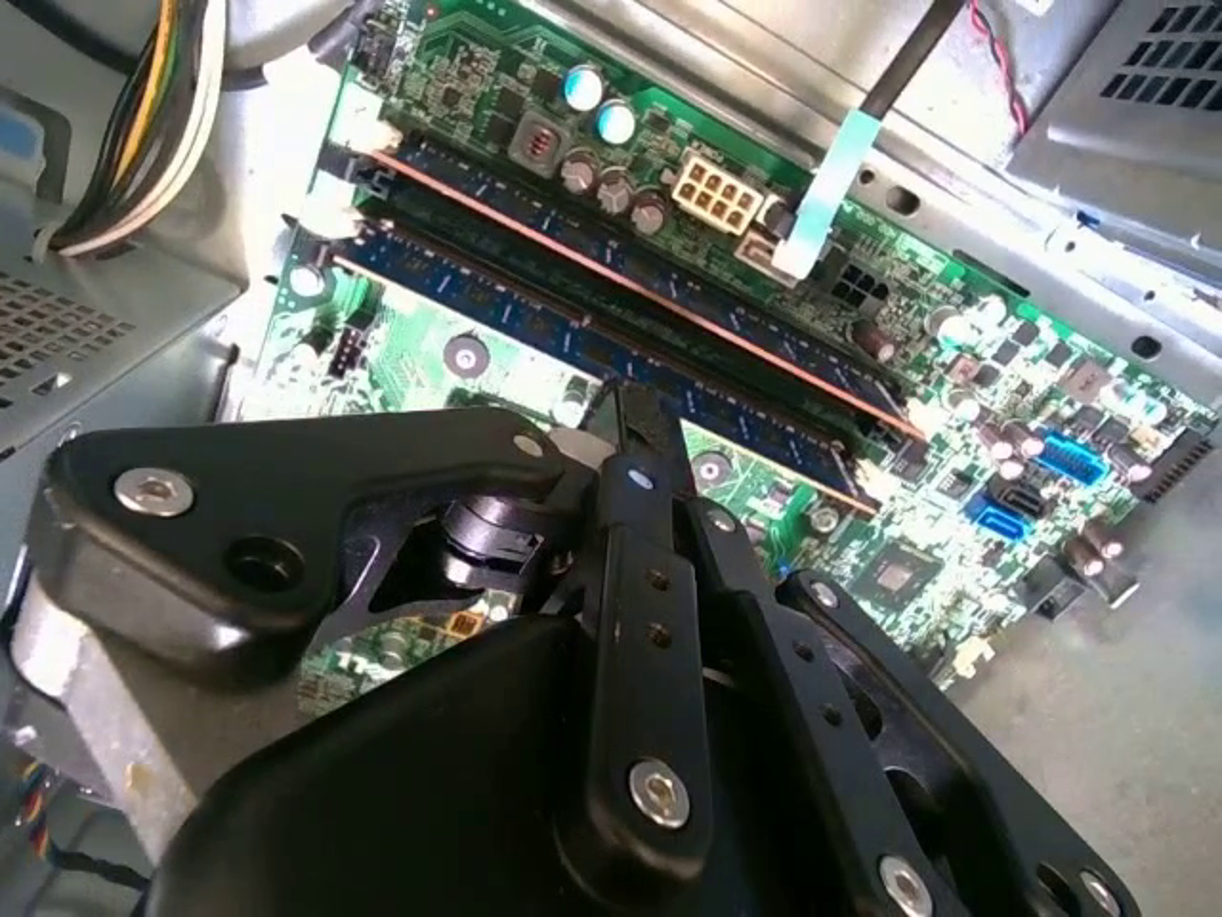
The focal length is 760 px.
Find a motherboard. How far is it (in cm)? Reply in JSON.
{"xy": [541, 230], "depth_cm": 15.6}
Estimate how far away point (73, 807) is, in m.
0.21
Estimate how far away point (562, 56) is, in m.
0.17
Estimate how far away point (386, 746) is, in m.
0.06
